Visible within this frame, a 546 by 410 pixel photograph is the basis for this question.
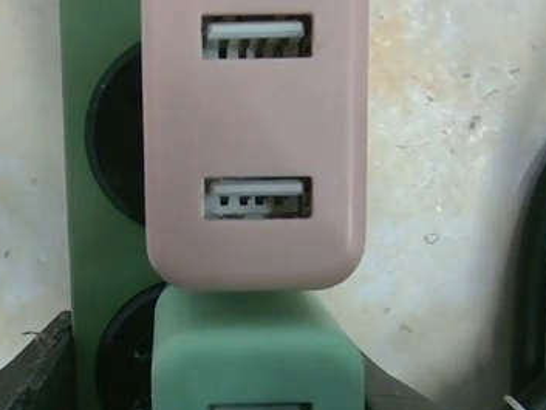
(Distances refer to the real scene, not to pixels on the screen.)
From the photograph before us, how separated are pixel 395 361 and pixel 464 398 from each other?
0.021 metres

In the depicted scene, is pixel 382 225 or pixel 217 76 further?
pixel 382 225

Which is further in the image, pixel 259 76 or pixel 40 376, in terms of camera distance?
pixel 40 376

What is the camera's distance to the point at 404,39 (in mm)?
159

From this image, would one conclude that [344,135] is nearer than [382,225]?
Yes

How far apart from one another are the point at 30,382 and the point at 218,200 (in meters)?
0.045

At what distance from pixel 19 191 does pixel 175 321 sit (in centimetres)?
8.5

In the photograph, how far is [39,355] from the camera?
0.111 m

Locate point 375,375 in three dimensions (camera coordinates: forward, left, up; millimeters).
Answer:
(110, -16, -28)

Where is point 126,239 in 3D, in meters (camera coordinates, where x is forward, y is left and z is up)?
(0.117, 0.026, -0.006)

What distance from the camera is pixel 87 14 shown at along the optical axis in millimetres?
114

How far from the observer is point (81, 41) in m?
0.114

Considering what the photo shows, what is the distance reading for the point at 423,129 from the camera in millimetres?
161

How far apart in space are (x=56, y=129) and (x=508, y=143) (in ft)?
0.345

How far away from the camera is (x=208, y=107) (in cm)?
7.4

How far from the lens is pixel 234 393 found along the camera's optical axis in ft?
0.251

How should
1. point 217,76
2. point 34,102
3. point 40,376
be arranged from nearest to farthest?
point 217,76
point 40,376
point 34,102

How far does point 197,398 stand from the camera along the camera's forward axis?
0.076m

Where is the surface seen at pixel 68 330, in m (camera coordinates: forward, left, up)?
(0.125, 0.040, -0.024)

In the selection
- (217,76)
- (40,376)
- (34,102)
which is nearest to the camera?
(217,76)

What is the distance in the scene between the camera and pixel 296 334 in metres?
0.078

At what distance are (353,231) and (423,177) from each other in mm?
90
